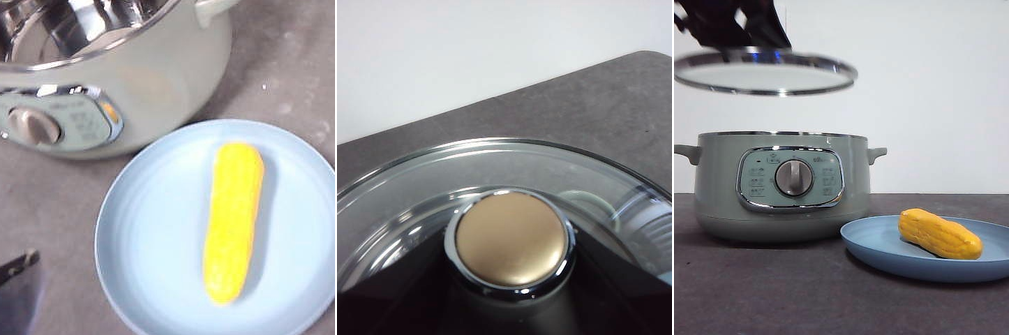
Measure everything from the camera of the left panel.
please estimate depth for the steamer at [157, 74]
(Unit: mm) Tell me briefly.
Relative to the camera, the steamer at [157, 74] sits at a depth of 354 mm.

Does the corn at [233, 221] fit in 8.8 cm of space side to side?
yes

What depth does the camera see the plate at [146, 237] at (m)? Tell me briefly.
Along the camera's viewing axis, the plate at [146, 237] is 0.382 m out.

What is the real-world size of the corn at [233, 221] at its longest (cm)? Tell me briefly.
At its longest, the corn at [233, 221] measures roughly 12.7 cm.

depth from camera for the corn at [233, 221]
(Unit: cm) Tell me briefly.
Seen from the camera, the corn at [233, 221] lies at a depth of 33.8 cm.

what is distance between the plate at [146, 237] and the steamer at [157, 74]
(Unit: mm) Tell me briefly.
From the plate at [146, 237] to the steamer at [157, 74] it is 133 mm.

